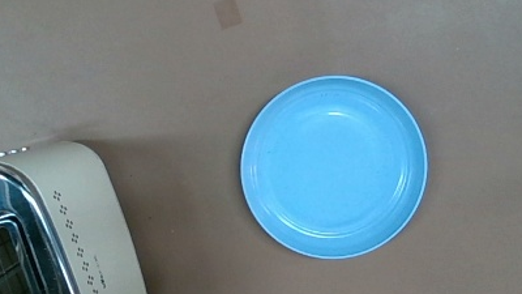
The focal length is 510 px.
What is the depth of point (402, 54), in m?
0.545
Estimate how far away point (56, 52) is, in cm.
56.0
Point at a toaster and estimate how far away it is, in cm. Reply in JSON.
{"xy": [29, 220], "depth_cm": 39.9}
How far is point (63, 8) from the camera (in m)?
0.553
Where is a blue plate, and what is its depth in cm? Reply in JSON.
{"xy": [333, 167], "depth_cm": 55.9}
